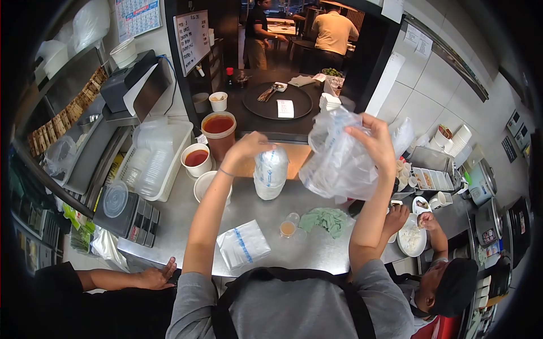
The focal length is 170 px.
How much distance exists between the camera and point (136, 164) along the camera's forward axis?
1.828ft

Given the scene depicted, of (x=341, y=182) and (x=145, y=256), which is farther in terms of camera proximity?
(x=145, y=256)

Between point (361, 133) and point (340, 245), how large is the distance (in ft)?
1.516

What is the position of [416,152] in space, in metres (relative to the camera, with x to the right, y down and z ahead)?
(0.808, -0.120, 0.767)

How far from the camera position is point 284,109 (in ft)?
2.798

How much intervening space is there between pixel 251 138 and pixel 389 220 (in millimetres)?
521

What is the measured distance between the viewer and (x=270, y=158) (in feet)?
1.438

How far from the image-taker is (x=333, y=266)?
0.548m

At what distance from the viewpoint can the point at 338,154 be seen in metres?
0.304

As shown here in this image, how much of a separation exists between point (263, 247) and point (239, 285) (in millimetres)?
330

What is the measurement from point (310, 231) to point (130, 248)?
752 mm

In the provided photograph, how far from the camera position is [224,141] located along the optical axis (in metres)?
0.639

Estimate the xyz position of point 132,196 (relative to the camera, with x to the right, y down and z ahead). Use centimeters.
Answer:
(-48.3, 7.8, 42.6)

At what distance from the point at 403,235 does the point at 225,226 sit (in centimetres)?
77.7

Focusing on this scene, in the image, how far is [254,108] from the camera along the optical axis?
0.901 metres

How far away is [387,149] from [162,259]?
29.90 inches

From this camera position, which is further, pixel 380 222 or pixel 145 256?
pixel 145 256

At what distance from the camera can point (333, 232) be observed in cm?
60.4

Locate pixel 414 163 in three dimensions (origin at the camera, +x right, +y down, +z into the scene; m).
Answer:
(0.831, -0.056, 0.814)

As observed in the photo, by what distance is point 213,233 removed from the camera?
0.328 m
